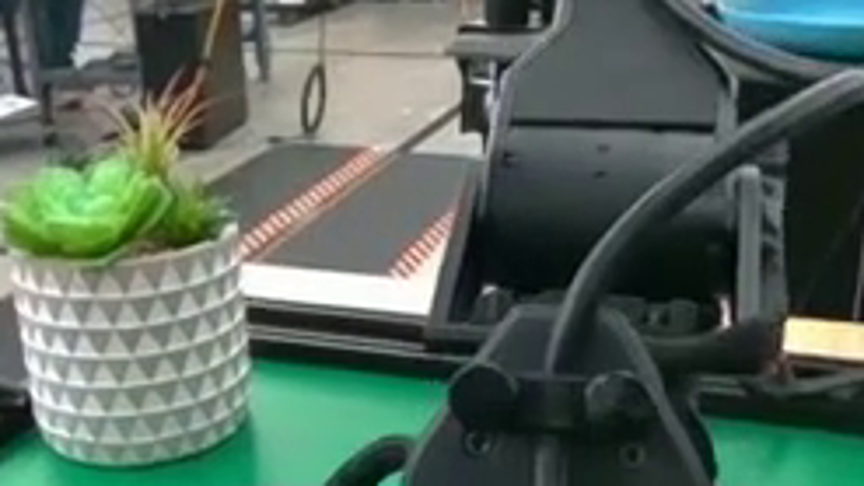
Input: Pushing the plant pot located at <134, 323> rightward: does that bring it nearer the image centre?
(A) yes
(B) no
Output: A
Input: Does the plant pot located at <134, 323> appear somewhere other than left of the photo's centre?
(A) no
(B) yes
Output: A
